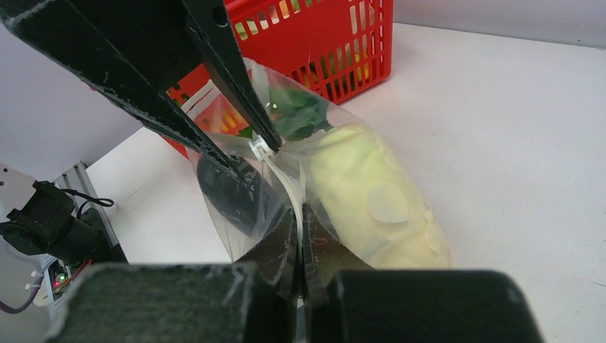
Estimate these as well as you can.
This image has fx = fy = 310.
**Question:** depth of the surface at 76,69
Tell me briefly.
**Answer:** 4.6 inches.

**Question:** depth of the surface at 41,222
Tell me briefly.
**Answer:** 16.9 inches.

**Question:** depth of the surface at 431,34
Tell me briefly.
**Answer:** 23.5 inches.

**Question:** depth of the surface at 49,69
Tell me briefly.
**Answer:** 23.5 inches.

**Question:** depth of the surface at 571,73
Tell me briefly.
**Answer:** 17.1 inches.

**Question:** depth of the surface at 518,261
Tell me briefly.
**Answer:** 12.1 inches.

